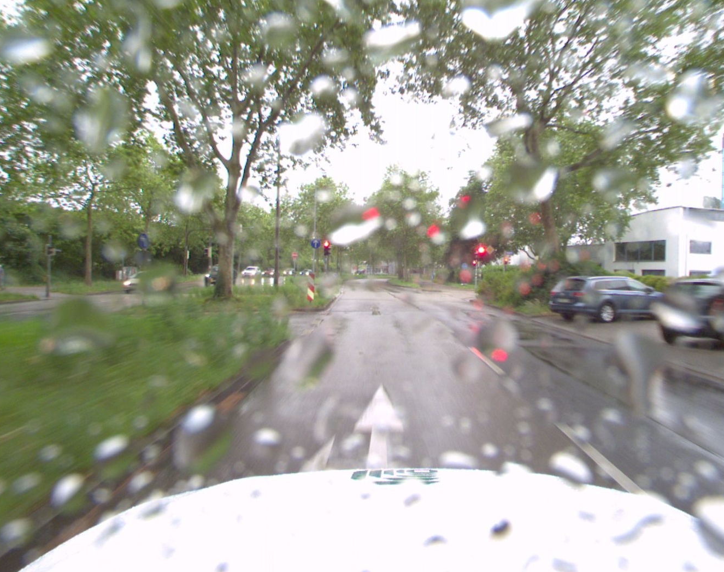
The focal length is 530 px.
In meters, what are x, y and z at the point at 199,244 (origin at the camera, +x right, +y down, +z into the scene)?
(-22.71, -5.90, 76.05)

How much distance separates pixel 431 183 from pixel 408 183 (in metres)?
4.36

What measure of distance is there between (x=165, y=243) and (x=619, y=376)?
53.7m

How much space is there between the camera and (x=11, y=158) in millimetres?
26192

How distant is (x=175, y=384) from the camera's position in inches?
242

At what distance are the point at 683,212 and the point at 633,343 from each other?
5400 centimetres

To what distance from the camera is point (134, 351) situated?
7276 millimetres

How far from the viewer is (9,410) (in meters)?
4.54

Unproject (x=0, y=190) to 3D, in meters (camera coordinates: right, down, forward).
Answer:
(-19.28, -5.09, 29.24)

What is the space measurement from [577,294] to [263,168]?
50.6 ft

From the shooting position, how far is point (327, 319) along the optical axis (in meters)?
17.2

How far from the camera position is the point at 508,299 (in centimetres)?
2250

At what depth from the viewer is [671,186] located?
2251cm

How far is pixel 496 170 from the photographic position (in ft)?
175

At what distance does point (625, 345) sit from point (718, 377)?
340 centimetres

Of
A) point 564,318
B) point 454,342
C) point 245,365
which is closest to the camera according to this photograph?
point 245,365

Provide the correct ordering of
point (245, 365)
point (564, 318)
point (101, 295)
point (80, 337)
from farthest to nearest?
point (101, 295) > point (564, 318) > point (245, 365) > point (80, 337)

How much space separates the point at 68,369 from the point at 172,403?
189cm

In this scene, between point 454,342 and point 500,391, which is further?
point 454,342

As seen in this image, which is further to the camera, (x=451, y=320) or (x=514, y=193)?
(x=514, y=193)

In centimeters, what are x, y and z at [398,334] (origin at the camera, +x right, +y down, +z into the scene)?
(93, 116, 1283)

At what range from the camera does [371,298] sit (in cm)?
2853

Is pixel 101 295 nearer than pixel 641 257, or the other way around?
pixel 101 295
